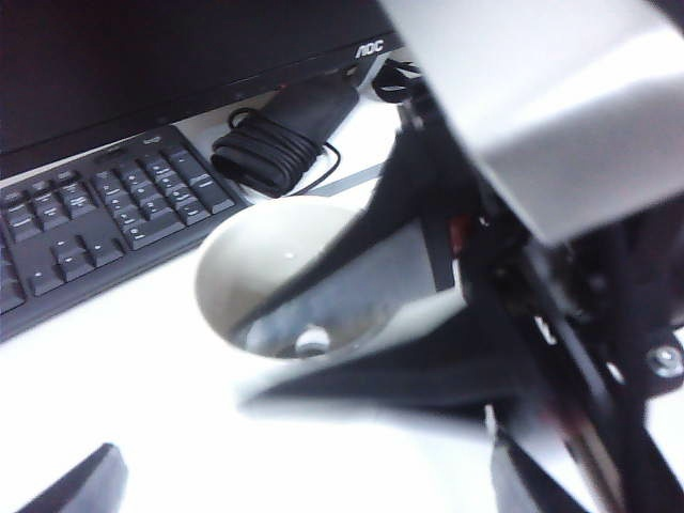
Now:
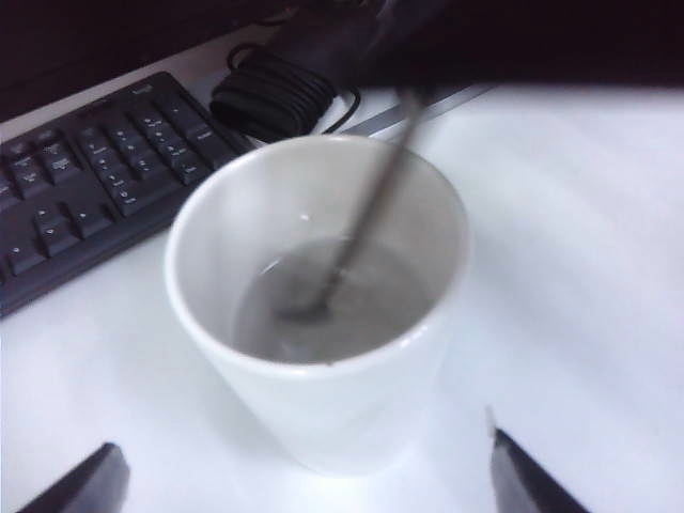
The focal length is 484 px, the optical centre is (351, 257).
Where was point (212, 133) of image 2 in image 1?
[212, 182]
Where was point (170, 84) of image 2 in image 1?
[176, 137]
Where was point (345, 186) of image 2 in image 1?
[321, 237]
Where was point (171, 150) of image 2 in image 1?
[176, 194]
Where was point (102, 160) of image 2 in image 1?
[114, 200]
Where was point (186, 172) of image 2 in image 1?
[189, 215]
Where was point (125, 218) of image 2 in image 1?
[134, 251]
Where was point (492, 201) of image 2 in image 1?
hidden
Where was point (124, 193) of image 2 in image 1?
[134, 230]
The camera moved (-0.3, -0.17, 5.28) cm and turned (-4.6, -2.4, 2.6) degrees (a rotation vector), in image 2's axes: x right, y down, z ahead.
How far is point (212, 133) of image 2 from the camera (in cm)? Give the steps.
In image 1: (212, 182)
Lens distortion: small
With the camera's turn undone = (212, 182) rotated by (4.6, 2.4, -2.6) degrees = (228, 149)
Shift in x = 228 - 212 = 16 px
Pixels from centre = 228 - 351 = -123 px
Depth = (focal length * move right - pixels from centre * move ahead) / shift = (484 * (-0.3) - (-123) * 5.28) / 16 = (-145.2 - (-649.44)) / 16 = 504.24 / 16 = 31.5 cm
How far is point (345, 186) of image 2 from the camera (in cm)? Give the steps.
In image 1: (321, 237)
Lens distortion: small
With the camera's turn undone = (321, 237) rotated by (4.6, 2.4, -2.6) degrees = (339, 199)
Shift in y = 199 - 186 = 13 px
Pixels from centre = 199 - 257 = -58 px
Depth = (focal length * move down - pixels from centre * move ahead) / shift = (484 * (-0.17) - (-58) * 5.28) / 13 = (-82.28 - (-306.24)) / 13 = 223.96 / 13 = 17.2 cm
